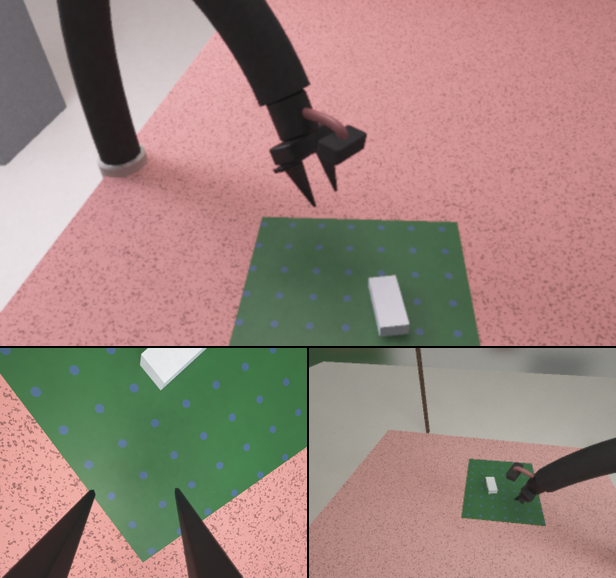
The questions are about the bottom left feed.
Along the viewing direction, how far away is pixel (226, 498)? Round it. Around 20 centimetres.
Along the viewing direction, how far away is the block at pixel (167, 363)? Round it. Around 15 centimetres.
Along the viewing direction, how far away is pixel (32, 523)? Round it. Around 16 centimetres.
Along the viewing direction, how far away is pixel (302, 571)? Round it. Around 24 centimetres.
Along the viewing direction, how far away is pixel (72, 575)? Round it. Around 18 centimetres.
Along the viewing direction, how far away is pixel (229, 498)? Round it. Around 20 centimetres.
